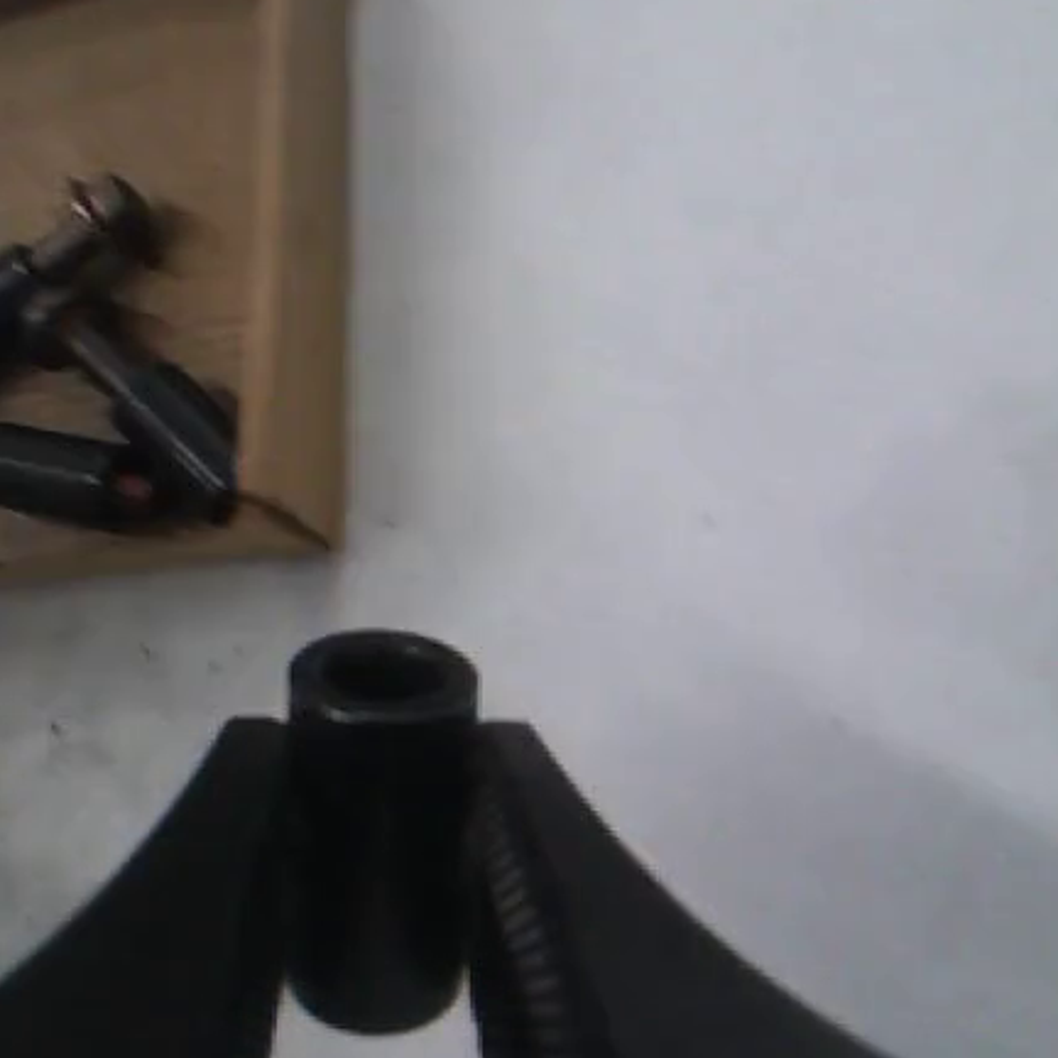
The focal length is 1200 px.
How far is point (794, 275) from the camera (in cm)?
21.7
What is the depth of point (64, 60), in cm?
29.5
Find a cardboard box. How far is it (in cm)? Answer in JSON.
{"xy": [314, 236], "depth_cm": 23.4}
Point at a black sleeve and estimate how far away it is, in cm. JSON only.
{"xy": [380, 836], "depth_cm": 10.2}
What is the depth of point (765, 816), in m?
0.194
